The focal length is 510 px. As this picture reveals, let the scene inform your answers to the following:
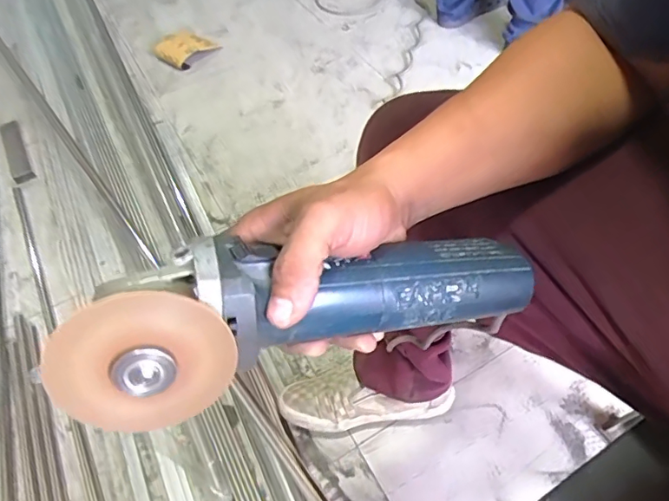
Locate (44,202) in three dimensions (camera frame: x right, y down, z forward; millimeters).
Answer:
(-701, -117, 1295)

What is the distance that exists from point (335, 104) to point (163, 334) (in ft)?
4.066

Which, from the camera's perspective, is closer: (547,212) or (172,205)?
(547,212)

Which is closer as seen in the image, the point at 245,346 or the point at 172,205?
the point at 245,346

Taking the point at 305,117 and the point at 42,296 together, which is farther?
the point at 305,117

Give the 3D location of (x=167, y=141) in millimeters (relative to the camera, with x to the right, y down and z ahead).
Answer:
(-459, -301, 1446)

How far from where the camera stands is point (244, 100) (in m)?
1.494

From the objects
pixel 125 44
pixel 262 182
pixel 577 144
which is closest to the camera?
pixel 577 144

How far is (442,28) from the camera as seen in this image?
152.8cm

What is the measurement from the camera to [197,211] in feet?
4.081

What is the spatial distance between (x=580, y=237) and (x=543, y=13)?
1149 mm

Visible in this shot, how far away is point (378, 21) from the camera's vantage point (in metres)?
1.644

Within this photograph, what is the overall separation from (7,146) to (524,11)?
140.2cm

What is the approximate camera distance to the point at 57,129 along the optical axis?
141.3cm

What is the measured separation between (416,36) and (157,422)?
148.6 centimetres

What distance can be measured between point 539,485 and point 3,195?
4.382 ft

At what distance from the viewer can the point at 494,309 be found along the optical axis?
35.1 centimetres

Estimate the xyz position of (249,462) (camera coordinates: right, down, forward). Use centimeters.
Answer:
(-13.8, 34.7, 84.7)

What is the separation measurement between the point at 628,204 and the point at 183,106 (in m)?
1.354

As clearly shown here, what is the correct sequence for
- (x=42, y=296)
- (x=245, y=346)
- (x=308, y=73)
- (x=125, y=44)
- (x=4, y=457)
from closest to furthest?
(x=245, y=346) < (x=4, y=457) < (x=42, y=296) < (x=308, y=73) < (x=125, y=44)

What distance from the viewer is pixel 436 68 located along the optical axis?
4.791ft

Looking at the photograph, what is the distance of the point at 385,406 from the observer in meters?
0.838

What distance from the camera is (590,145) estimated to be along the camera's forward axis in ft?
1.264
